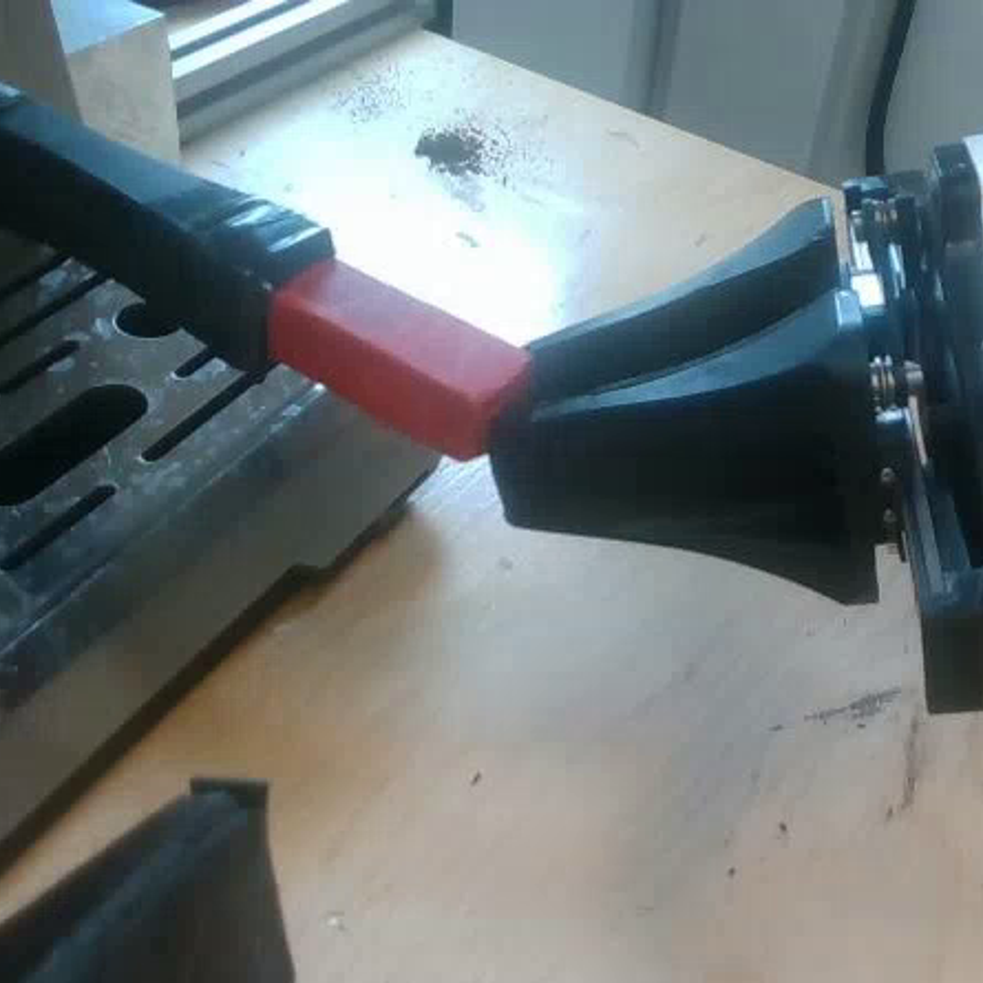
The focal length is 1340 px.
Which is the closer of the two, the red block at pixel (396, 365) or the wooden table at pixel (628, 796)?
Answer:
red block
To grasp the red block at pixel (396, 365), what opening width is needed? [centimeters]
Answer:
2.4
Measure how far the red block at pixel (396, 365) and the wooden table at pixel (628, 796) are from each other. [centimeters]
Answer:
16.4
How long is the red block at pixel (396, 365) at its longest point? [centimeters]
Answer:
4.9
